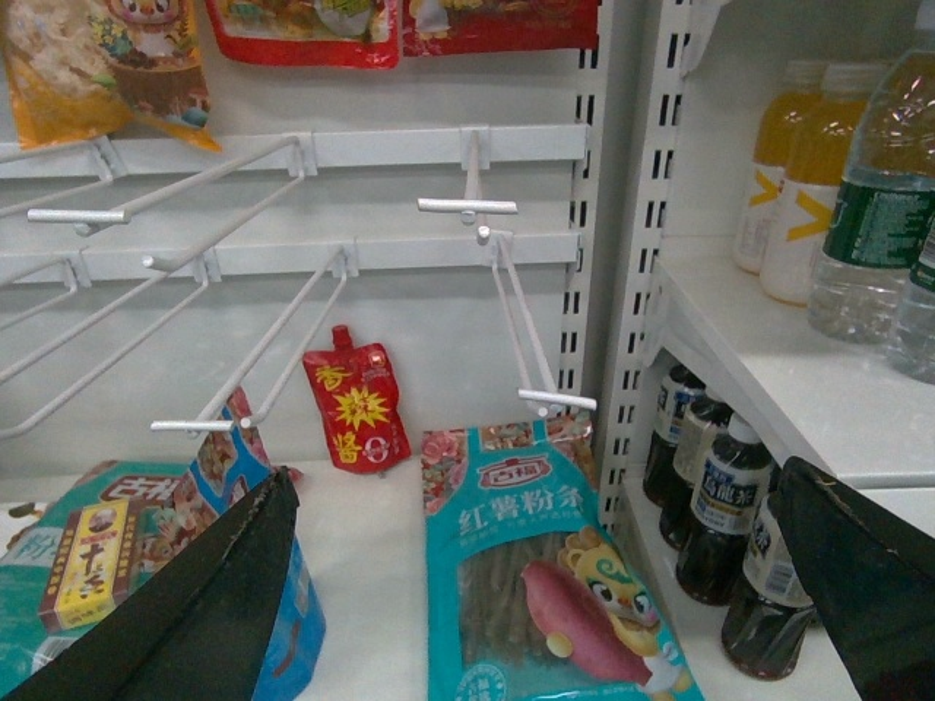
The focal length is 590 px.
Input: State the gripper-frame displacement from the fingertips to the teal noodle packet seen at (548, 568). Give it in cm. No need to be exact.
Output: right: 5 centimeters, down: 33 centimeters, forward: 26 centimeters
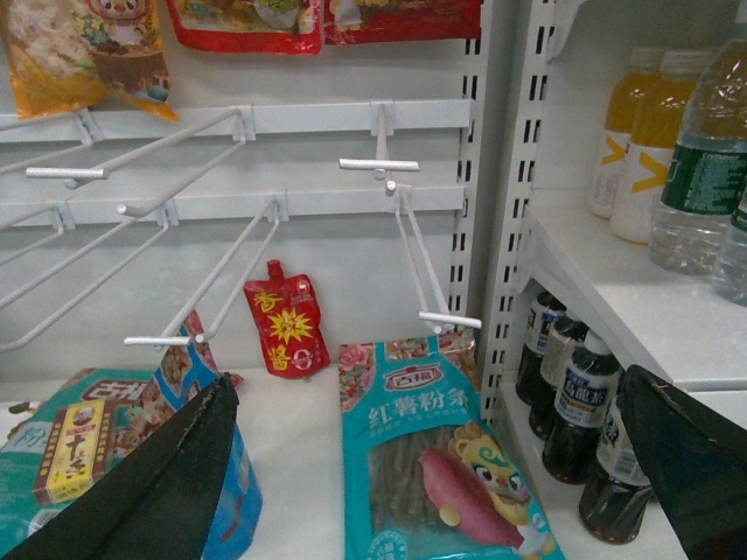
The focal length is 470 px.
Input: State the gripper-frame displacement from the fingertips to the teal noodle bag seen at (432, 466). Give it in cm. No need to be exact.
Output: right: 4 centimeters, down: 33 centimeters, forward: 25 centimeters
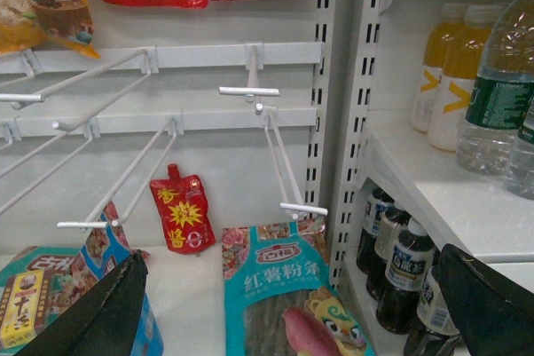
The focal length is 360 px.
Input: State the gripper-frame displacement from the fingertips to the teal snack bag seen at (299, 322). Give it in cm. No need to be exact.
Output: right: 5 centimeters, down: 33 centimeters, forward: 24 centimeters
